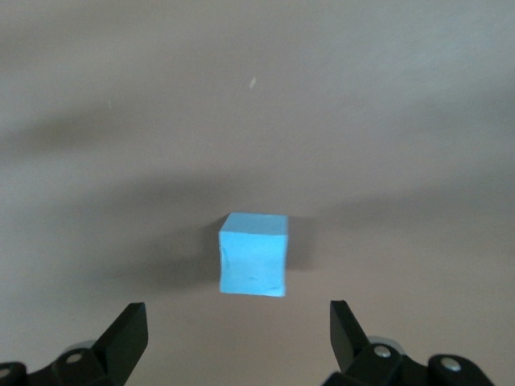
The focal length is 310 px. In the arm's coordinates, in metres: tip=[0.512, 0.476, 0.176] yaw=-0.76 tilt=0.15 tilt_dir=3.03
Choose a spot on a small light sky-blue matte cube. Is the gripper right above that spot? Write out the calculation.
Small light sky-blue matte cube: at (253, 237)
Where the gripper would land: (260, 238)
Gap right in the picture: about -0.006 m
Gap up in the picture: about 0.001 m
Picture right, in the arm's axes = (cos(yaw), sin(yaw)) = (cos(-0.76), sin(-0.76)) = (0.725, -0.689)
Picture up, in the arm's axes = (-sin(yaw), cos(yaw)) = (0.689, 0.725)
Move = gap right * picture right + gap up * picture up = -0.006 * (0.725, -0.689) + 0.001 * (0.689, 0.725) = (-0.004, 0.005) m
Target = tip + move = (0.512, 0.476) + (-0.004, 0.005) = (0.508, 0.481) m
Length of the move = sqrt((-0.004)^2 + 0.005^2) = 0.006 m
Lined up (within 0.02 m)? 0.006 < 0.02, so yes
